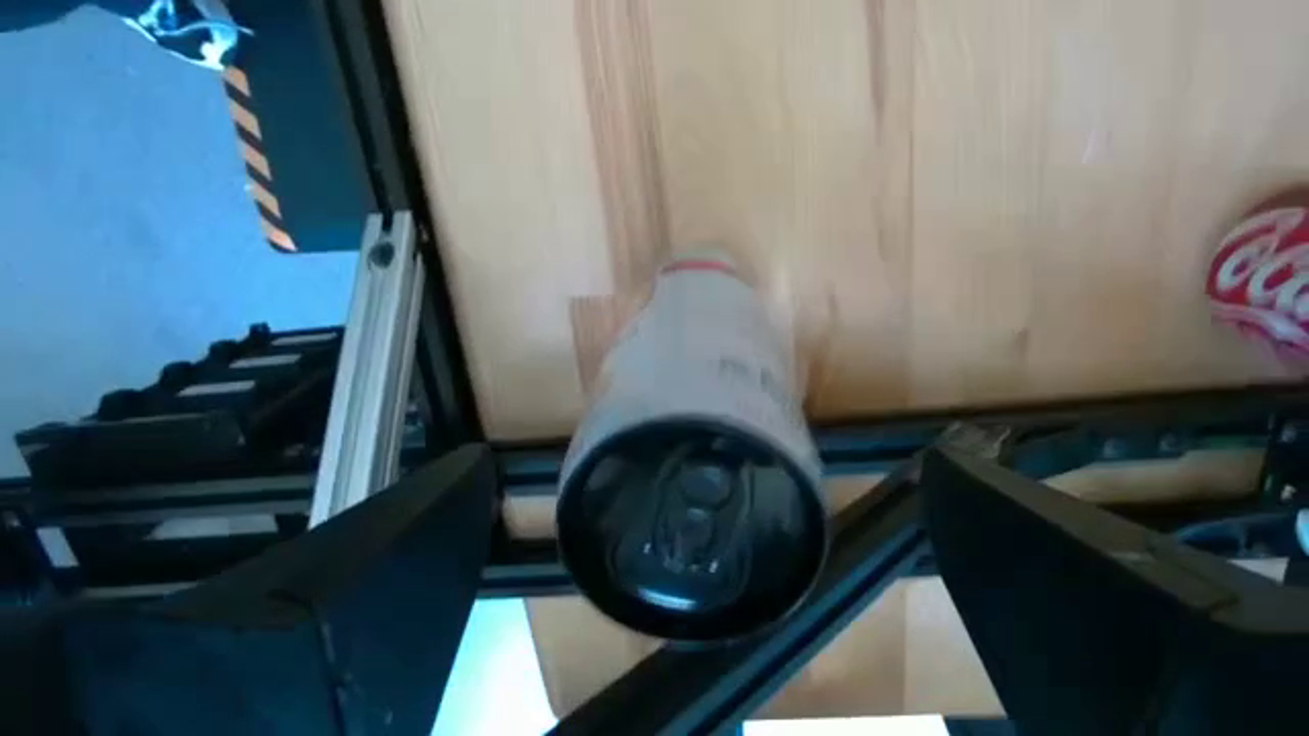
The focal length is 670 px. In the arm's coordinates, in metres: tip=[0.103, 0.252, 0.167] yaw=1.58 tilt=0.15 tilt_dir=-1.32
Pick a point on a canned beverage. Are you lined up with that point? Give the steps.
Canned beverage: pixel (692, 514)
Spot straight below the gripper: (723, 426)
Gap right in the picture ≈ -0.005 m
Gap up in the picture ≈ -0.018 m
Picture right, in the arm's axes = (cos(yaw), sin(yaw)) = (cos(1.58), sin(1.58)) = (-0.009, 1.000)
Picture up, in the arm's axes = (-sin(yaw), cos(yaw)) = (-1.000, -0.009)
Move = gap right × picture right + gap up × picture up = -0.005 × (-0.009, 1.000) + (-0.018) × (-1.000, -0.009) = (0.018, -0.005) m
Goal = tip + move = (0.103, 0.252) + (0.018, -0.005) = (0.121, 0.247) m
Distance to move = √(0.018² + (-0.005)²) = 0.019 m
Lined up (within 0.02 m)? 0.019 < 0.02, so yes
